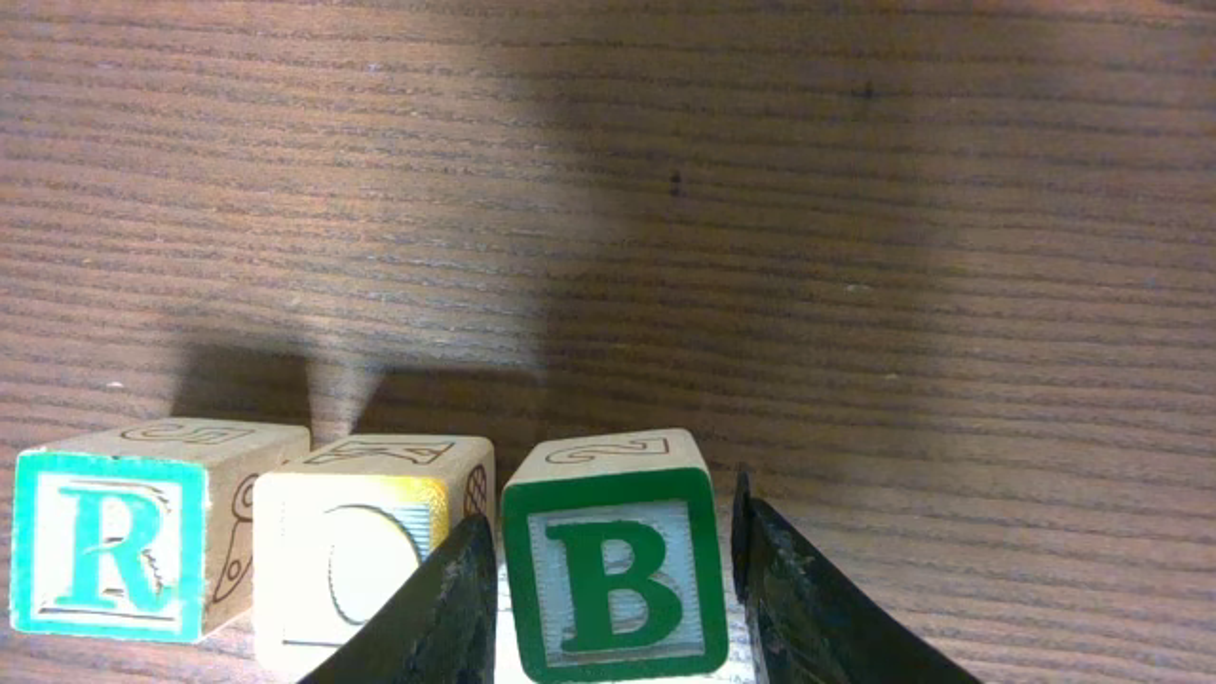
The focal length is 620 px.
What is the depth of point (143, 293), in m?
0.121
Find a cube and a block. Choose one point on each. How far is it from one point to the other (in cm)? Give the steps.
Cube: at (361, 506), depth ≈ 8.8 cm
Block: at (610, 525), depth ≈ 8.4 cm
Gap across the image ≈ 3.6 cm
Depth gap = 8.8 − 8.4 = 0.4 cm
Straight-line distance = √(gap across the image² + depth gap²) = √(3.6² + 0.4²) = 3.6 cm
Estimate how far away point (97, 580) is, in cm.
9.1
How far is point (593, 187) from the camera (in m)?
0.116
